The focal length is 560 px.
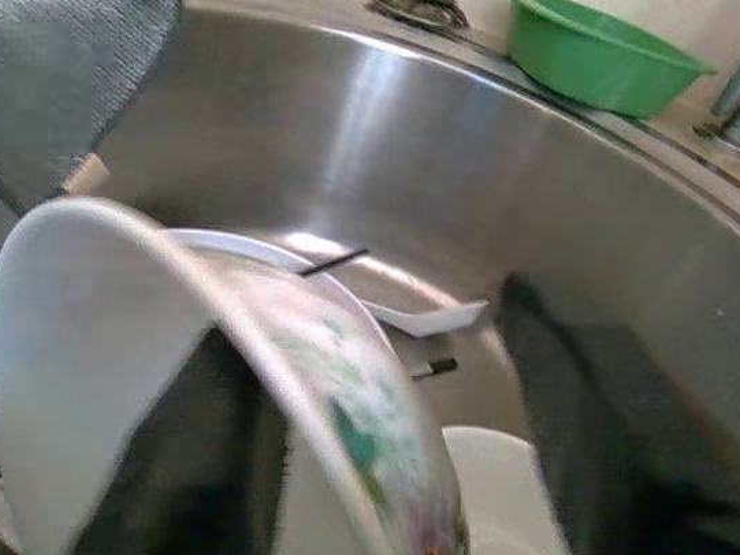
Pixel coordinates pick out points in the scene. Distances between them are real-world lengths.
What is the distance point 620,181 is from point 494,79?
99 millimetres

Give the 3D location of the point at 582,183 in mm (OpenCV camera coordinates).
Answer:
(131, -58, 343)

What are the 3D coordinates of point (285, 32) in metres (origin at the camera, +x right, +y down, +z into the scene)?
(-0.050, -0.146, 0.322)

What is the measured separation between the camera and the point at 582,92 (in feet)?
1.153

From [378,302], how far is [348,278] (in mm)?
29

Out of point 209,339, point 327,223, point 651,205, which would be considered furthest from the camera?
point 327,223

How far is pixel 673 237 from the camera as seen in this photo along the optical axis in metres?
0.316

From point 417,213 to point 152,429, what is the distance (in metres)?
0.341

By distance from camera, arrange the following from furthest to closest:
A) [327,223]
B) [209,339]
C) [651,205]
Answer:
[327,223] → [651,205] → [209,339]

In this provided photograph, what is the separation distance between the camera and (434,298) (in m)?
0.413

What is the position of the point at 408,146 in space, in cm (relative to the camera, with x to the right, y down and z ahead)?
(2.5, -8.8, 36.9)

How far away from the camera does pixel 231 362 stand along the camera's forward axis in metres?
0.066

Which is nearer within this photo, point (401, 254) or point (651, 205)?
point (651, 205)

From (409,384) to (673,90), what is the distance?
0.366 m

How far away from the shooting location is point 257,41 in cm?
31.8

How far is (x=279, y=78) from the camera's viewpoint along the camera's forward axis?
0.336 meters

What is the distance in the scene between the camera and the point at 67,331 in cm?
11.8

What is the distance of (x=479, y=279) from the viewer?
40.1 cm

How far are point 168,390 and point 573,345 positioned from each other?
0.050 m

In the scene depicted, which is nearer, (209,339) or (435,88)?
(209,339)

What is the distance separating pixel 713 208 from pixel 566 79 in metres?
0.115

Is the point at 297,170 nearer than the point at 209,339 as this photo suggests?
No

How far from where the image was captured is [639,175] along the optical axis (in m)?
0.326
